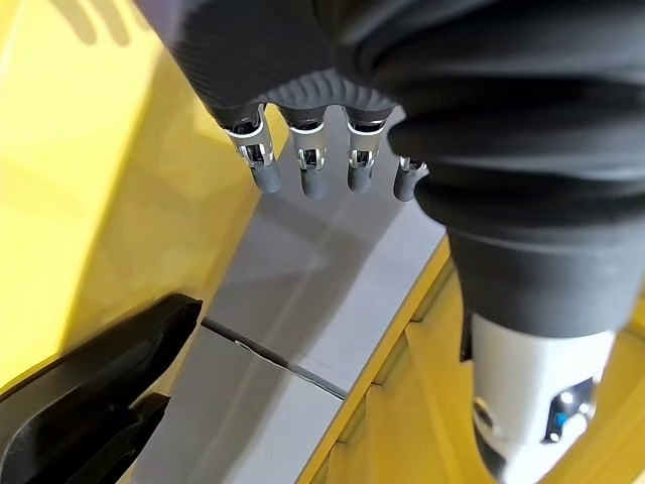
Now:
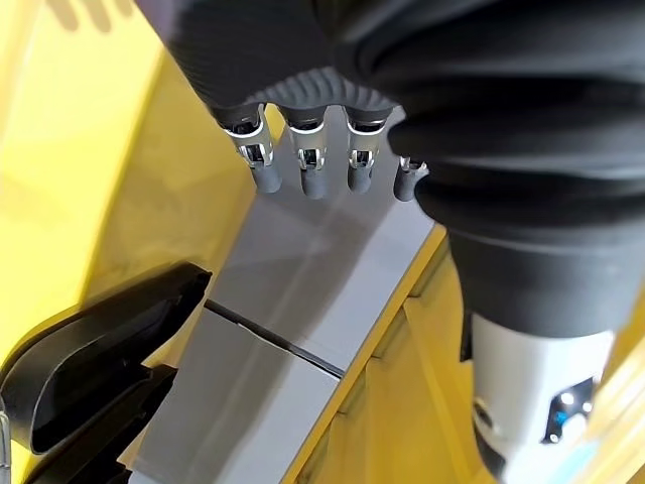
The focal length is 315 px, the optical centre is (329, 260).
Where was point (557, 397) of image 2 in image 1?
on the gripper
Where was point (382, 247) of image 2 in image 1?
[382, 264]
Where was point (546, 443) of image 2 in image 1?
on the gripper
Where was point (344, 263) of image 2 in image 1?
[343, 280]
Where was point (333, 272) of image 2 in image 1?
[332, 289]
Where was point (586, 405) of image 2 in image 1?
on the gripper
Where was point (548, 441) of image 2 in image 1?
on the gripper
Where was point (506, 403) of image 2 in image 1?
on the gripper
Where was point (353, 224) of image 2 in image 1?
[352, 240]
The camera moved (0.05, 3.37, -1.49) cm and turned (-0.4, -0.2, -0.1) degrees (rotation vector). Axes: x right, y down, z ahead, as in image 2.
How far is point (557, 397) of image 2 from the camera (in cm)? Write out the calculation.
Same point in image 1: it moves with the camera, so can't triangulate
Depth ≈ 5.8 cm
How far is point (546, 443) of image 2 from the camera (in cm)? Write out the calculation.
Same point in image 1: it moves with the camera, so can't triangulate
Depth ≈ 6.1 cm
